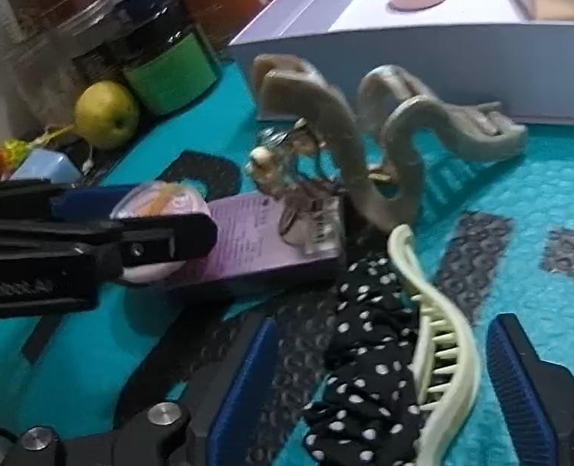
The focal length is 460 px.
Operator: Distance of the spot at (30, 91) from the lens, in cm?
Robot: ~38 centimetres
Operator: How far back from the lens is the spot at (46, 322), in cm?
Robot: ~25 centimetres
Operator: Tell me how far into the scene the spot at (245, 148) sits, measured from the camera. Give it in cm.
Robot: ~28 centimetres
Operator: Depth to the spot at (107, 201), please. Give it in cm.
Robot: ~22 centimetres
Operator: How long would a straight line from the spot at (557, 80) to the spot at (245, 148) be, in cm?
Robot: ~18 centimetres
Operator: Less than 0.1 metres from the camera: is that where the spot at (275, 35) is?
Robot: no
